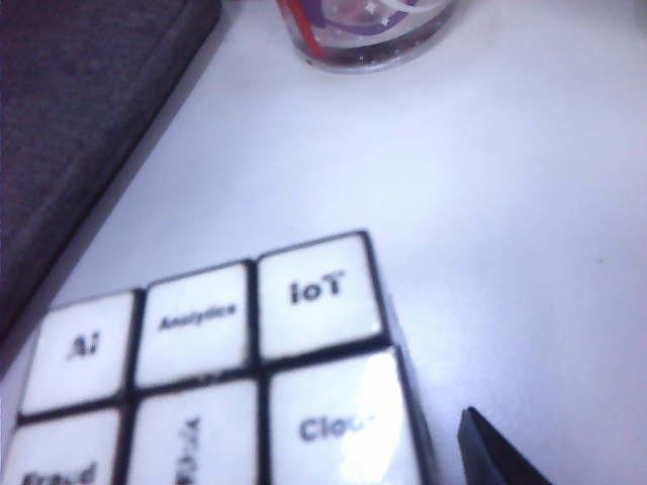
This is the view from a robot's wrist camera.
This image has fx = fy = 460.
Prompt: Tell me the distance between pixel [408, 101] and pixel [571, 419]. Answer in centimetres. Number only.
Response: 11.5

Prompt: Give me the depth of pixel [80, 23]. Answer in centimetres. Number only.
Response: 21.4

Prompt: pixel [161, 411] vs pixel [571, 419], which is further away
Response: pixel [571, 419]

Prompt: Work out how far pixel [248, 312] is from the camera's viewpoint. Answer in centimetres. Number only.
Response: 6.9

Prompt: What's the z-distance of pixel [235, 136] from the camera (centimetres)? Number only.
Response: 18.1

Prompt: Of pixel [447, 391] and pixel [408, 101], which one is farther from the camera?
Response: pixel [408, 101]

Prompt: What is the true 3D distance from pixel [80, 23] to pixel [447, 391] (centimetres)? Number only.
Response: 22.4

